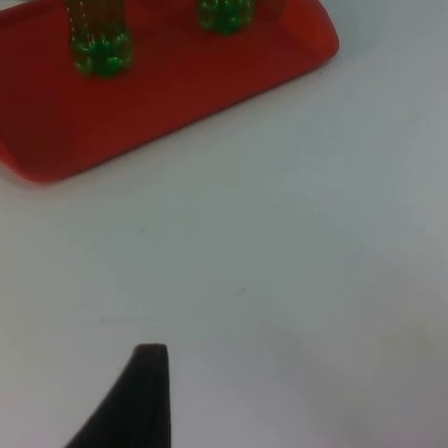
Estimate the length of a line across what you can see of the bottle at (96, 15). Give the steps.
Actual span ~ 5.2 cm
Edges: (68, 19), (124, 12)
Span in the image = sqrt((124 - 68)**2 + (19 - 12)**2) = 56 px
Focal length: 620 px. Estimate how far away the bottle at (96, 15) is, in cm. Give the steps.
Depth = focal length * actual span / span in the image = 620 * 5.2 / 56 = 57.6 cm
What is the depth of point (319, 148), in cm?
55.3
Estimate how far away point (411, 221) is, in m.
0.499
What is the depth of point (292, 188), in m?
0.522
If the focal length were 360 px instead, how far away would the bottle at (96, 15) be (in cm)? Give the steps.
Depth = focal length * actual span / span in the image = 360 * 5.2 / 56 = 33.4 cm
